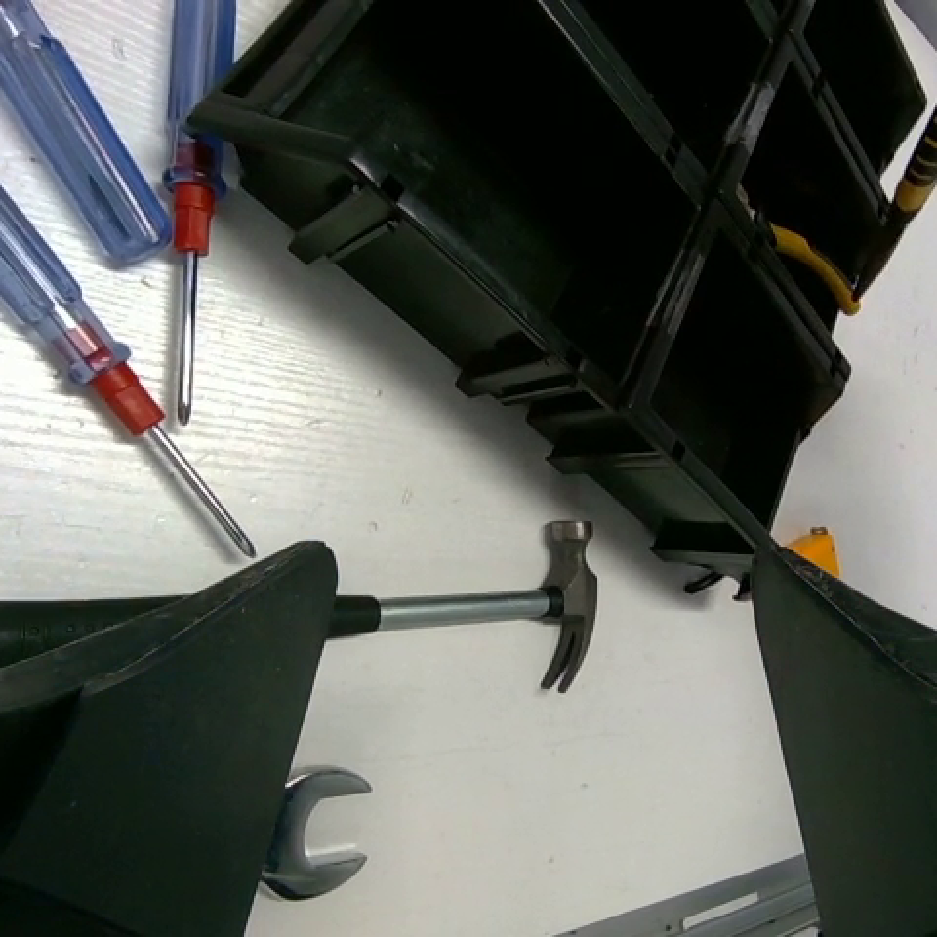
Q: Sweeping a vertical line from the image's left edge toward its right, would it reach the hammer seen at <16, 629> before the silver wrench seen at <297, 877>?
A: yes
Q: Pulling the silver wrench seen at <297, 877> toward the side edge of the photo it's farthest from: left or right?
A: right
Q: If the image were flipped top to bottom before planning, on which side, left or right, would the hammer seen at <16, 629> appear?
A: left
